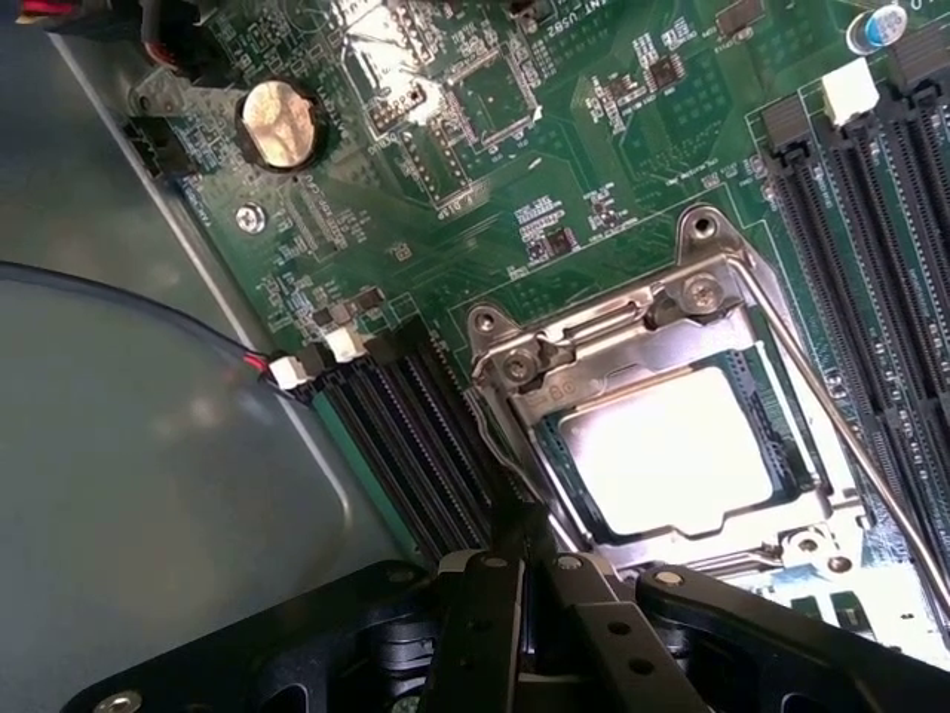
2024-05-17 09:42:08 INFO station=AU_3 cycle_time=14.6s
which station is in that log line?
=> The station is AU_3.
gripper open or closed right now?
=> Looks closed
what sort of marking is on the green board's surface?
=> It has small white printed lettering and outlines, with fine trace lines running across it.
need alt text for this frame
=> A black gripper reaches over a green motherboard with a shiny processor in a metal frame and black memory slots on both sides.
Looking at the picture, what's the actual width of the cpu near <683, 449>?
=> 42 mm
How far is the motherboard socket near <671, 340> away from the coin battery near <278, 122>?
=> 108 mm
